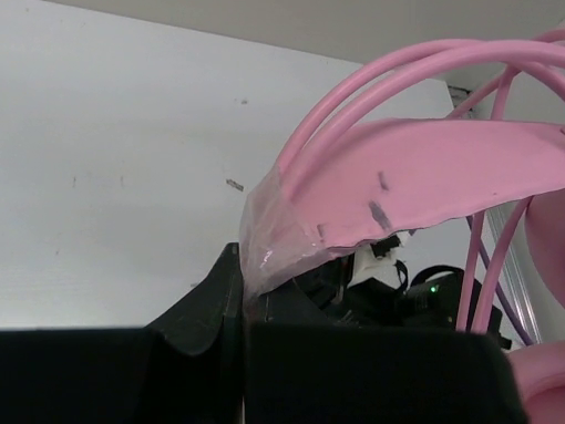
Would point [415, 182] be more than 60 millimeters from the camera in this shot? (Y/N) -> Y
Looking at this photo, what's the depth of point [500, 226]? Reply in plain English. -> Point [500, 226] is at a depth of 92.9 centimeters.
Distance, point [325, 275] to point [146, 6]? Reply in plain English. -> The 3D distance between point [325, 275] and point [146, 6] comes to 60.5 centimeters.
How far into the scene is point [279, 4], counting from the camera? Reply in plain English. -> The range from the camera to point [279, 4] is 75.9 centimeters.
